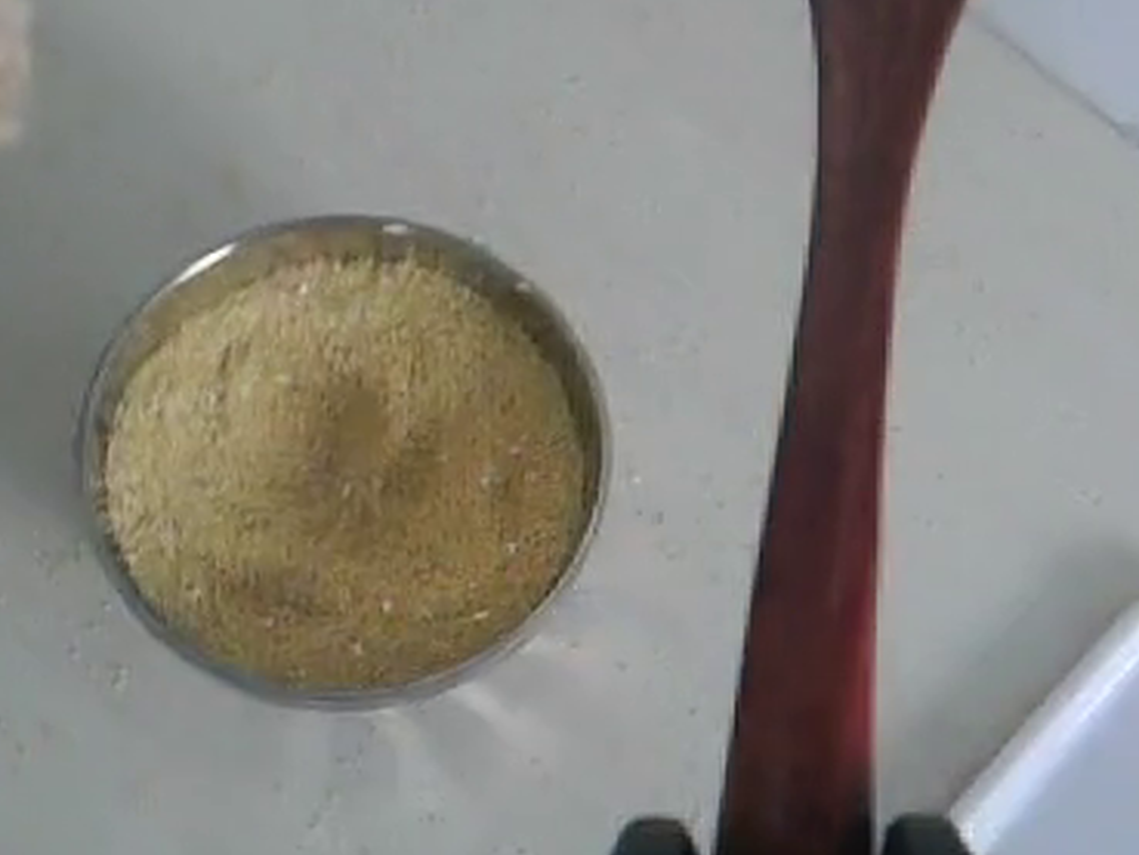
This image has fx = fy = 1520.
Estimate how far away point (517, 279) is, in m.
0.433
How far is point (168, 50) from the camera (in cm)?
50.5
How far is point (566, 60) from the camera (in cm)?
53.4
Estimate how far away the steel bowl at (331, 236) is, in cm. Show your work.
True size ≈ 13.8 cm
Opposite edges: (191, 661), (495, 256)
Size in the image = √((495 − 191)² + (661 − 256)²) = 506 px
Distance from the camera = focal length × true size ÷ size in the image = 1520 × 13.8 ÷ 506 = 41.5 cm
